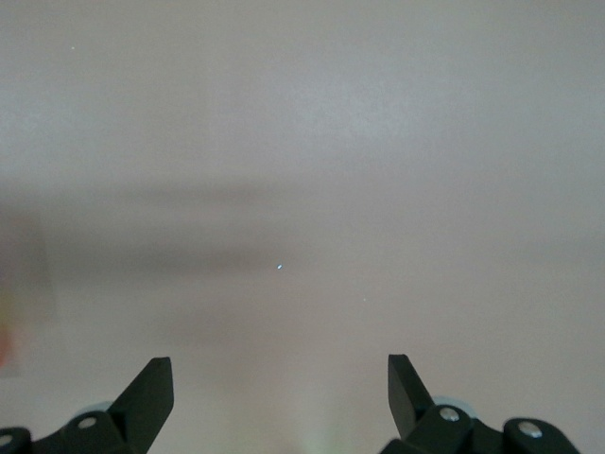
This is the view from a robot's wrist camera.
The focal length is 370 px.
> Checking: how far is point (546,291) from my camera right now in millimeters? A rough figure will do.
Approx. 589 millimetres
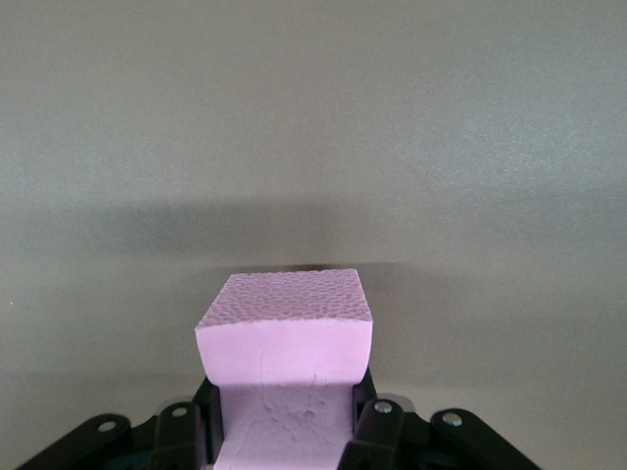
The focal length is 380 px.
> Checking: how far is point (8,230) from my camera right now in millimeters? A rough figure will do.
Approx. 231 millimetres
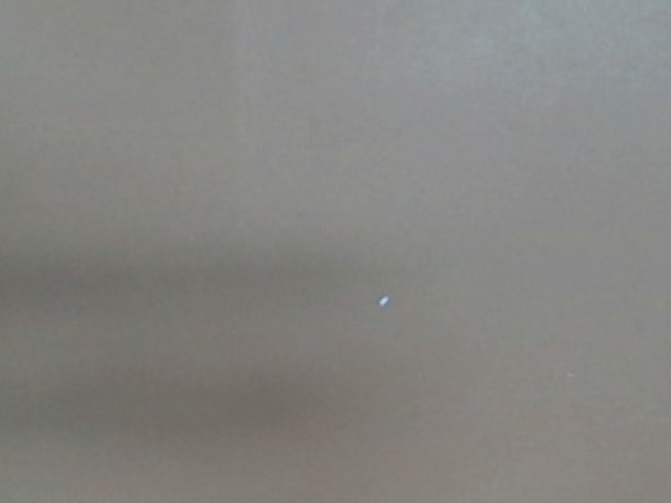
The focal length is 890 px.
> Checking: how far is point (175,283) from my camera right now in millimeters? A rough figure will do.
Approx. 645 millimetres
